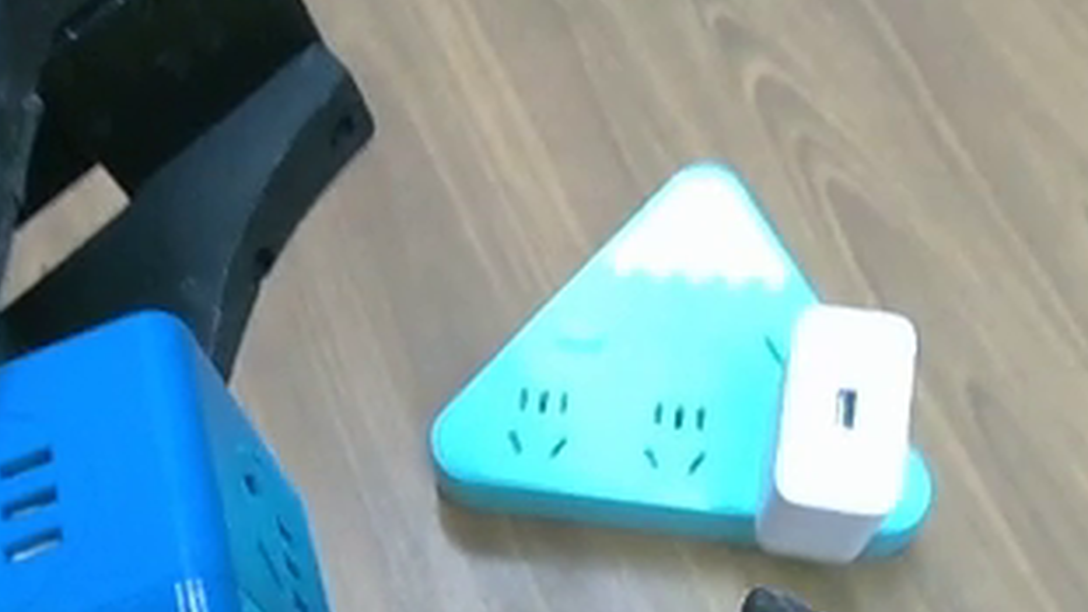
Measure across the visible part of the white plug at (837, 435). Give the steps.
Real size: about 3.3 cm
Edges: (777, 425), (908, 447)
Size in pixels = sqrt((908 - 777)^2 + (447 - 425)^2) = 133 px
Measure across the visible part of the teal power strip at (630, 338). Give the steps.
Real size: about 11.3 cm
Edges: (584, 520), (671, 181)
Size in pixels = sqrt((671 - 584)^2 + (520 - 181)^2) = 350 px
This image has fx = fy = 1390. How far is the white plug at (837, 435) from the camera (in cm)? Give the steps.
Distance from the camera = focal length * real size / size in pixels = 1390 * 3.3 / 133 = 34.5 cm
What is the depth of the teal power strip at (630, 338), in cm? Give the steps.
Distance from the camera = focal length * real size / size in pixels = 1390 * 11.3 / 350 = 44.9 cm
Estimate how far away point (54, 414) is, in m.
0.175
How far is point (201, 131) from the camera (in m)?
0.267
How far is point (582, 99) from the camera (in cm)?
53.4
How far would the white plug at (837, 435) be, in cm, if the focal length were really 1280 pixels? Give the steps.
Distance from the camera = focal length * real size / size in pixels = 1280 * 3.3 / 133 = 31.8 cm
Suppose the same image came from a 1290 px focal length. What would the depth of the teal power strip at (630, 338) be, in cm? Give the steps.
Distance from the camera = focal length * real size / size in pixels = 1290 * 11.3 / 350 = 41.6 cm
